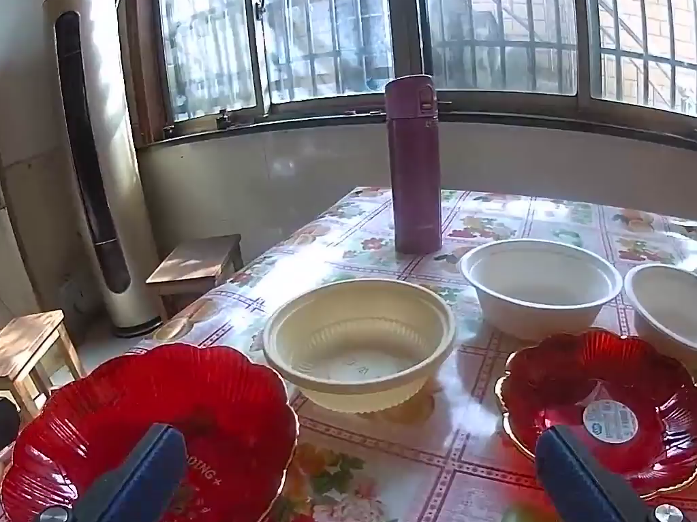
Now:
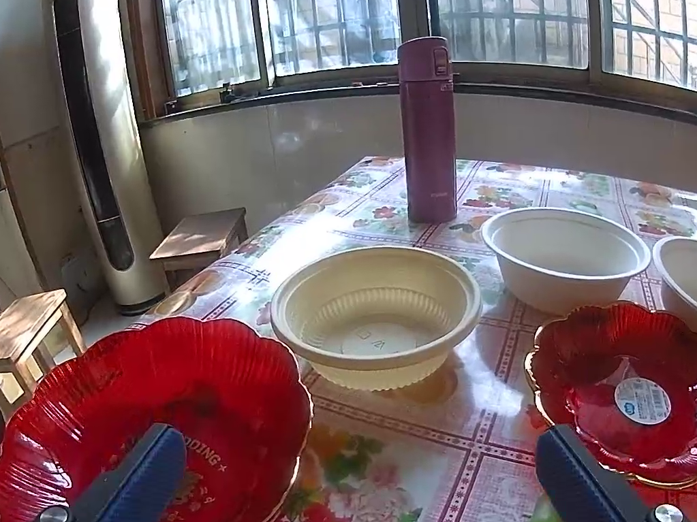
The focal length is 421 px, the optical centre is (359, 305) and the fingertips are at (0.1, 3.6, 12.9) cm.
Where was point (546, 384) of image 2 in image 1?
[515, 407]
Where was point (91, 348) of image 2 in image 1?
[95, 370]
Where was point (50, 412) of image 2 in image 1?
[57, 428]
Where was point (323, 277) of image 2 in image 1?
[313, 307]
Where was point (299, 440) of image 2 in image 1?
[286, 457]
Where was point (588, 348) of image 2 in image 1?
[558, 372]
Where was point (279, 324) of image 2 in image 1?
[269, 352]
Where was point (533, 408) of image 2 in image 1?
[502, 429]
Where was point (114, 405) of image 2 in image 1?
[118, 424]
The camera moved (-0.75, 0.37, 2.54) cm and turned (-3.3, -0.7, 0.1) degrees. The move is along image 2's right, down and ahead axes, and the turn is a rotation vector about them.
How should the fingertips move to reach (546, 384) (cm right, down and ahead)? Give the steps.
Same point in image 1: (515, 407)
Lens distortion: too large to triangulate
Estimated depth ≈ 23.4 cm
Right of the camera ≈ 11.3 cm
Down from the camera ≈ 4.8 cm
From the fingertips = (right, down, depth) − fingertips = (11.3, 4.8, 23.4) − (0.1, 3.6, 12.9) = (11.2, 1.2, 10.5) cm
Between the fingers? no
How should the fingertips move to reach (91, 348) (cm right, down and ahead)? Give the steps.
Same point in image 1: (95, 370)
Lens distortion: too large to triangulate
Estimated depth ≈ 25.8 cm
Right of the camera ≈ -19.4 cm
Down from the camera ≈ 3.1 cm
From the fingertips = (right, down, depth) − fingertips = (-19.4, 3.1, 25.8) − (0.1, 3.6, 12.9) = (-19.5, -0.5, 12.9) cm
Between the fingers? no
